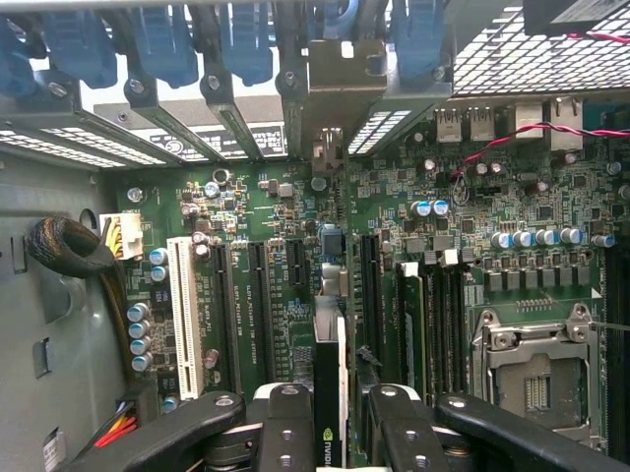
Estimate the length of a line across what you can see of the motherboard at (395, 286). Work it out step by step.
Actual span ≈ 27.4 cm
Endpoints: (128, 293), (605, 281)
Apparent span = √((605 - 128)² + (293 - 281)²) = 477 px
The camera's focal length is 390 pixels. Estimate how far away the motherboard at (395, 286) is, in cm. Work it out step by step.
Depth = focal length · actual span / apparent span = 390 · 27.4 / 477 = 22.4 cm
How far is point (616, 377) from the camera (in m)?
0.23
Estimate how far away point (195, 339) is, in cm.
20.9
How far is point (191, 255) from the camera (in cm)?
20.7
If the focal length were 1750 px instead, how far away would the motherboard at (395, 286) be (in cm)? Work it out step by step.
Depth = focal length · actual span / apparent span = 1750 · 27.4 / 477 = 100.5 cm
